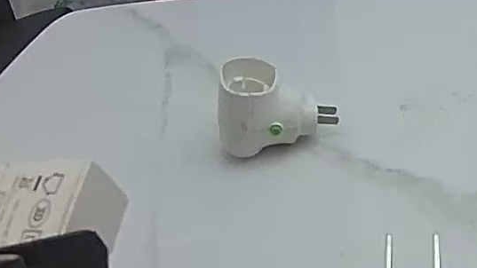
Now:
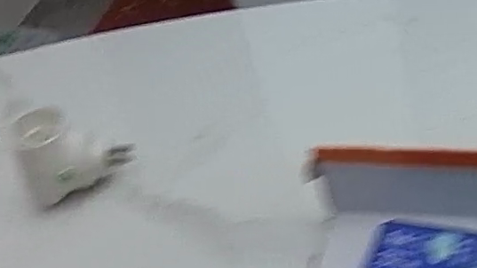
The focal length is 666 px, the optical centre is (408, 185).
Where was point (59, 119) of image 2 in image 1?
[270, 70]
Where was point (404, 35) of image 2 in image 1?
out of view
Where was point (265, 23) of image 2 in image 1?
[450, 5]
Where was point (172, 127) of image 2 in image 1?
[373, 94]
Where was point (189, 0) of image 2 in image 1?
out of view
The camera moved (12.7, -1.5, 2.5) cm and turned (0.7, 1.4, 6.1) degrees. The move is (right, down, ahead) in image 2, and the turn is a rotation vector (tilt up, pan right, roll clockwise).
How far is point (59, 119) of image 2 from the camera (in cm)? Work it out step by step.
Match in image 1: (270, 70)
Lens distortion: too large to triangulate
Depth by eye ~ 40.5 cm
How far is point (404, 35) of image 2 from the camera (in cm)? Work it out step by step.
Match in image 1: out of view, so can't triangulate
Depth by eye ~ 49.5 cm
